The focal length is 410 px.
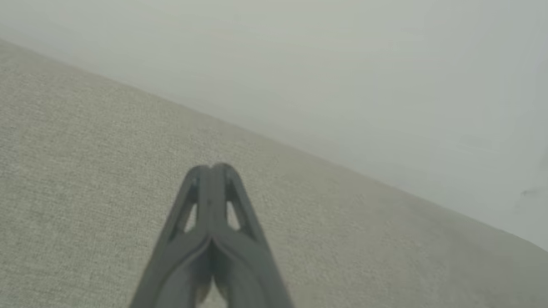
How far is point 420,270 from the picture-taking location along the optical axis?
384mm

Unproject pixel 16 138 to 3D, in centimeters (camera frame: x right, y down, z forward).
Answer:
(-17.6, -1.0, 26.3)

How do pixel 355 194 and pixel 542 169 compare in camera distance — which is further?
pixel 542 169

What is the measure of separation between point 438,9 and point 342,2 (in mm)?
144

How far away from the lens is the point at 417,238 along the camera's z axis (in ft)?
1.427

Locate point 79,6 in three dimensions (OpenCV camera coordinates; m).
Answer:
(-0.261, -0.200, 0.524)

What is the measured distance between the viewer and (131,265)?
0.231 metres

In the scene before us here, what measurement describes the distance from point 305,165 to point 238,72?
0.747 feet

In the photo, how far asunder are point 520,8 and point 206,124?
510 mm

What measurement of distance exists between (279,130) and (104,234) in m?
0.466

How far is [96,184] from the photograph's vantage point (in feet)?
0.877

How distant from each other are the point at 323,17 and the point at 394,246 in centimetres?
34.1

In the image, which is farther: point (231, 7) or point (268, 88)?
point (268, 88)

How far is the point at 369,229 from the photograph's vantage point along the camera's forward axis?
1.305 ft

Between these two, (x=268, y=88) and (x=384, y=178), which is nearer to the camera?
(x=268, y=88)

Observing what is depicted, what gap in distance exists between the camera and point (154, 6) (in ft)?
1.771

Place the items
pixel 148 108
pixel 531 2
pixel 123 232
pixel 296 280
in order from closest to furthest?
pixel 123 232, pixel 296 280, pixel 148 108, pixel 531 2

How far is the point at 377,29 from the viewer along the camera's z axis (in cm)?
61.0

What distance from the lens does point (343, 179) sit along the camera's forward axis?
0.468m

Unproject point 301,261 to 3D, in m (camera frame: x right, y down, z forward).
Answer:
(0.020, 0.079, 0.307)

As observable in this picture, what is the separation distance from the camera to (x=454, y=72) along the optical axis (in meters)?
0.671

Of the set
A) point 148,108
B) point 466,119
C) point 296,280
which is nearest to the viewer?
point 296,280

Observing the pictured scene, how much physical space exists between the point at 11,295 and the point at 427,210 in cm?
45.4
